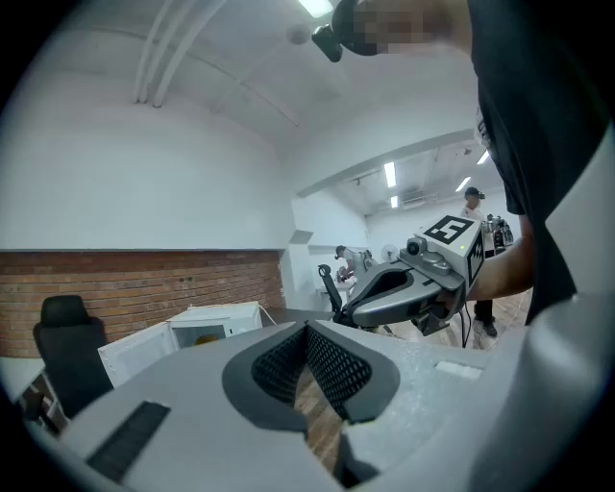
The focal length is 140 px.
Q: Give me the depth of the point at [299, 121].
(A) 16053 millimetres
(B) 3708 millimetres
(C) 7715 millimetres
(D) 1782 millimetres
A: D
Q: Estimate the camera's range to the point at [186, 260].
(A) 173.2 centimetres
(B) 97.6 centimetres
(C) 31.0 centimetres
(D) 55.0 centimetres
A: B
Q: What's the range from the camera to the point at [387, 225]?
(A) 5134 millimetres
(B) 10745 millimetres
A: A
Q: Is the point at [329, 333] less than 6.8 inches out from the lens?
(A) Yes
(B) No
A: A
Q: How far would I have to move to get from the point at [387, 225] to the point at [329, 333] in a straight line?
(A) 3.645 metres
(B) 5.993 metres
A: B
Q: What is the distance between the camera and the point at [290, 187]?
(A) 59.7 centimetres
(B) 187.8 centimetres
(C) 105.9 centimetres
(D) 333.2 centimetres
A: B
